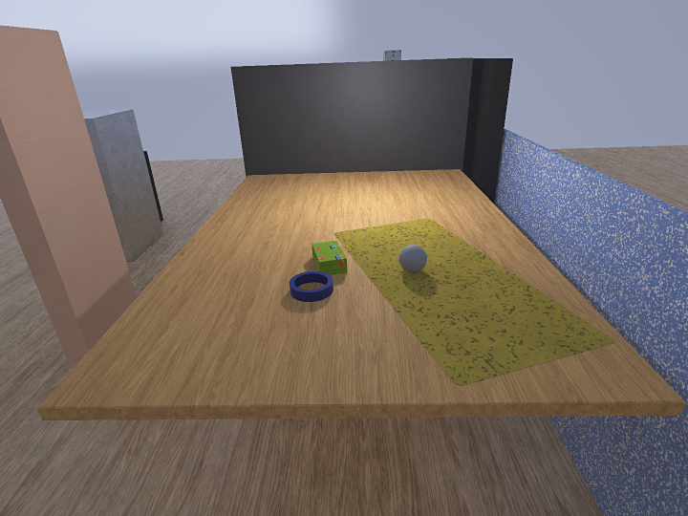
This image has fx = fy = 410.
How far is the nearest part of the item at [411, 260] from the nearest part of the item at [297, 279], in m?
about 0.17 meters
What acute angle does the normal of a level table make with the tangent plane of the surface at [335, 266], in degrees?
about 0°
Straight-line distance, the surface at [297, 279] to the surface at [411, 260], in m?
about 0.27 meters
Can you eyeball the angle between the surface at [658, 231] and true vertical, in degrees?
about 0°
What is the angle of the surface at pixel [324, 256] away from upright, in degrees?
about 89°
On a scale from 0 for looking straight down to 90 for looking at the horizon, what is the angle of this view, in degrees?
about 64°
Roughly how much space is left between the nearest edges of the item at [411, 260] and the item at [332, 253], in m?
about 0.13 meters
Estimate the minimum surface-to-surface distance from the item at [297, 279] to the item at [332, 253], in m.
about 0.02 meters
